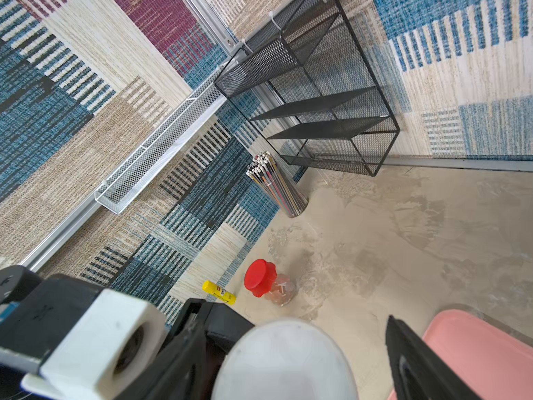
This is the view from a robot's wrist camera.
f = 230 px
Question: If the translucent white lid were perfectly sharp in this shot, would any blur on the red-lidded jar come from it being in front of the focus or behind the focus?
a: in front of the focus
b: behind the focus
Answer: b: behind the focus

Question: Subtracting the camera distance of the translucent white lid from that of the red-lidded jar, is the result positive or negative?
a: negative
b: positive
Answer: b: positive

